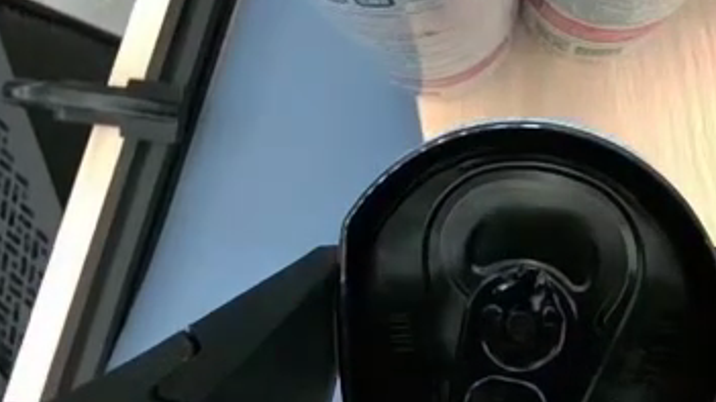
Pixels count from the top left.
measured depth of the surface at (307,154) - 31.4 cm
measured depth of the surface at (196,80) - 32.0 cm
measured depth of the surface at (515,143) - 9.5 cm
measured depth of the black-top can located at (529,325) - 9.2 cm
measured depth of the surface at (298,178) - 31.4 cm
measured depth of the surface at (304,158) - 31.4 cm
